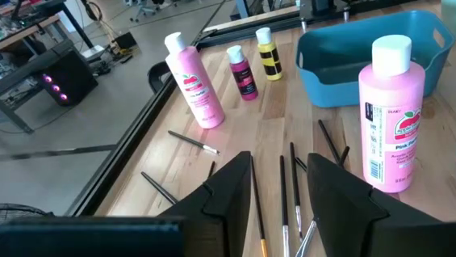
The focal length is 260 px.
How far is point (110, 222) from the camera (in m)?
0.04
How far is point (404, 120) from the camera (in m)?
0.22
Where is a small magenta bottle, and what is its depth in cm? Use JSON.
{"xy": [240, 65], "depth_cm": 45.2}
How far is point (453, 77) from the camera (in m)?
0.39
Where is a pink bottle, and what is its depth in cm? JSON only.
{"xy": [392, 77], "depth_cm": 20.5}
